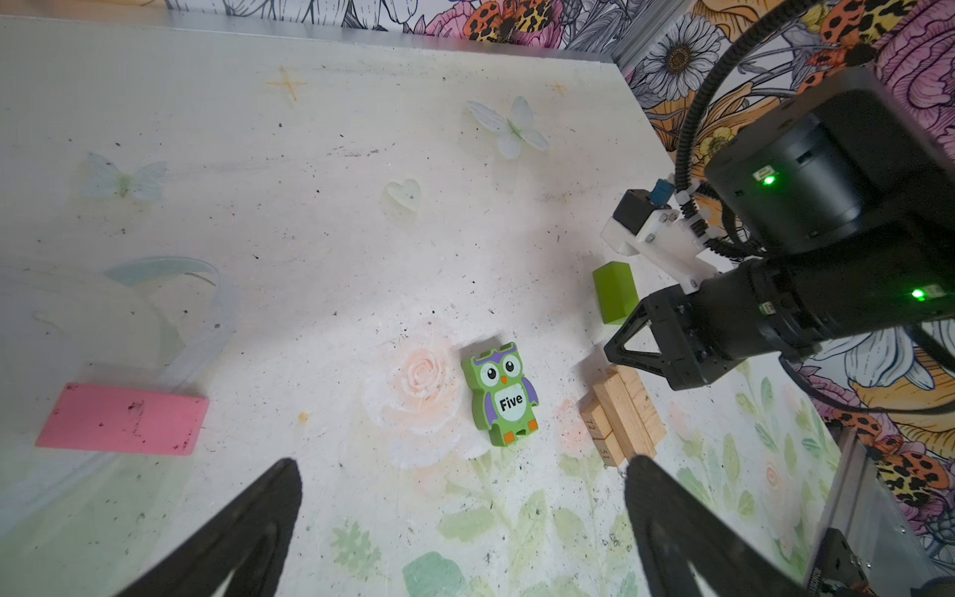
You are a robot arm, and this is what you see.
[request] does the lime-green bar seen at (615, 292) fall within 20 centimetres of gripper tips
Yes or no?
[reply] no
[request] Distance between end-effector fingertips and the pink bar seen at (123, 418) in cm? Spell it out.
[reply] twenty centimetres
